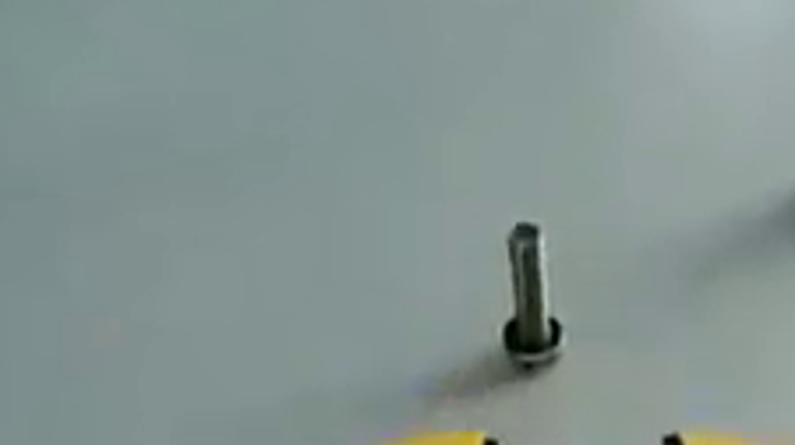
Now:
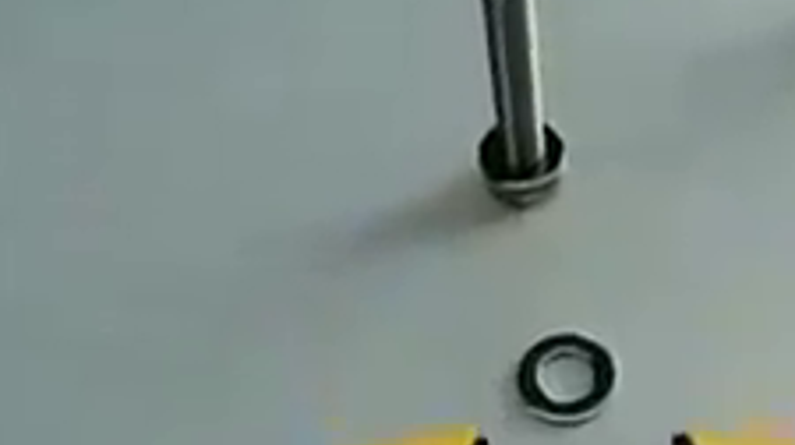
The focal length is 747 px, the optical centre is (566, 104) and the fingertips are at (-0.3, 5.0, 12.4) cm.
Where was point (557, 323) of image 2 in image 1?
out of view
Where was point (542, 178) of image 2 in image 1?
[547, 352]
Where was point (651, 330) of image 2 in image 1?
[635, 442]
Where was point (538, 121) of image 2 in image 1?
[545, 316]
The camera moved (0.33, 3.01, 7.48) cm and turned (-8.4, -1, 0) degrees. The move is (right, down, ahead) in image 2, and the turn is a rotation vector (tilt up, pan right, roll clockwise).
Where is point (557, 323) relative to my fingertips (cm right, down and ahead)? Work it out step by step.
Same point in image 1: out of view, so can't triangulate
Depth ≈ 15.3 cm
Right of the camera = (x - centre x) * depth / focal length = (557 - 566) * 15.3 / 747 = -0.2 cm
Down from the camera = (y - centre y) * depth / focal length = (323 - 104) * 15.3 / 747 = 4.5 cm
From the fingertips = (right, down, depth) - fingertips = (-0.2, 4.5, 15.3) - (-0.3, 5.0, 12.4) = (0.1, -0.5, 2.9) cm
Between the fingers? no
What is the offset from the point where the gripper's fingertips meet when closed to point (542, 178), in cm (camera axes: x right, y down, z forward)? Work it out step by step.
Same point in image 1: (547, 352)
Lens distortion: too large to triangulate
Depth ≈ 17.1 cm
Right of the camera = (x - centre x) * depth / focal length = (542 - 566) * 17.1 / 747 = -0.5 cm
Down from the camera = (y - centre y) * depth / focal length = (178 - 104) * 17.1 / 747 = 1.7 cm
From the fingertips = (right, down, depth) - fingertips = (-0.5, 1.7, 17.1) - (-0.3, 5.0, 12.4) = (-0.2, -3.3, 4.7) cm
Between the fingers? no
